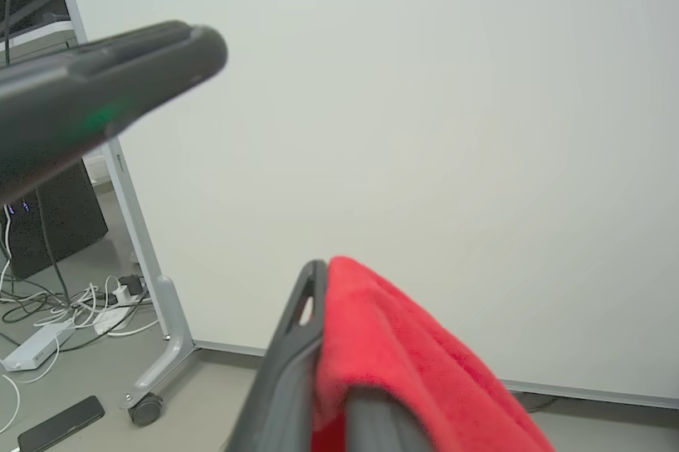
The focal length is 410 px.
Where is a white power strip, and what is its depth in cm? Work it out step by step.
Location: (35, 351)
Endpoints: (12, 370), (71, 320)
Apparent size = √((71 - 12)² + (370 - 320)²) = 77 px
Real size ≈ 20.9 cm
Depth = focal length × real size / apparent size = 410 × 20.9 / 77 = 111.3 cm
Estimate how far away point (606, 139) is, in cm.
49.0
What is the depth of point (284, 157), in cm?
65.7
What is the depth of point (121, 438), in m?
0.797
